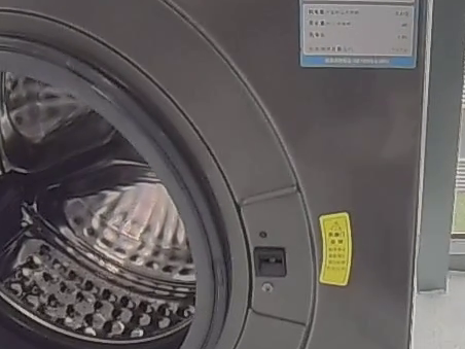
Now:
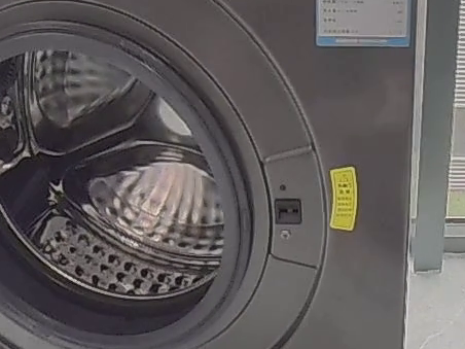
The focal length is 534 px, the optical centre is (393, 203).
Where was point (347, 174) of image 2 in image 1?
[339, 221]
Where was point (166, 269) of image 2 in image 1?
[149, 296]
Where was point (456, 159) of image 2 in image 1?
[460, 165]
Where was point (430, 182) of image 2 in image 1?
[435, 201]
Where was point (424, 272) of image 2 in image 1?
[428, 293]
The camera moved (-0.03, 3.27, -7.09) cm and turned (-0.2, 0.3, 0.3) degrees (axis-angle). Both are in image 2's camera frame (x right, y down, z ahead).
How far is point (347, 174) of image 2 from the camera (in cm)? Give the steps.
Same point in image 1: (339, 221)
Lens distortion: small
With the camera's turn undone = (339, 221) rotated by (0.2, -0.3, -0.3) degrees = (336, 219)
Shift in y = 219 − 174 = 45 px
Pixels from centre = 219 − 203 = 16 px
Depth = (focal length × move down − pixels from centre × move ahead) / shift = (534 × 3.27 − 16 × (-7.09)) / 45 = (1746.18 − (-113.44)) / 45 = 1859.62 / 45 = 41.3 cm
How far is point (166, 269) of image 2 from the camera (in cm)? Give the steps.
Same point in image 1: (149, 296)
Lens distortion: too large to triangulate
Estimated depth ≈ 59.6 cm
